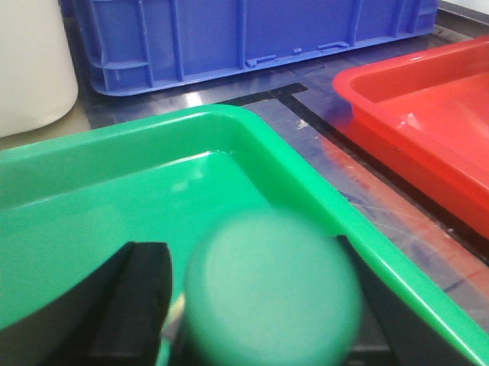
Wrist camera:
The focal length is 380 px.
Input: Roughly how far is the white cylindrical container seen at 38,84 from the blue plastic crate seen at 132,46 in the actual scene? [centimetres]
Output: The actual distance between the white cylindrical container seen at 38,84 and the blue plastic crate seen at 132,46 is close to 8.2 cm.
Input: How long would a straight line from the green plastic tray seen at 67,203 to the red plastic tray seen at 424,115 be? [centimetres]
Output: A straight line from the green plastic tray seen at 67,203 to the red plastic tray seen at 424,115 would be 28.8 cm long.
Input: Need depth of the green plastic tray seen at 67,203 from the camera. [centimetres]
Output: Looking through the camera, the green plastic tray seen at 67,203 is about 24.1 cm away.
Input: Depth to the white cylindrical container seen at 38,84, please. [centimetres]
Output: The photo places the white cylindrical container seen at 38,84 at a depth of 28.7 cm.
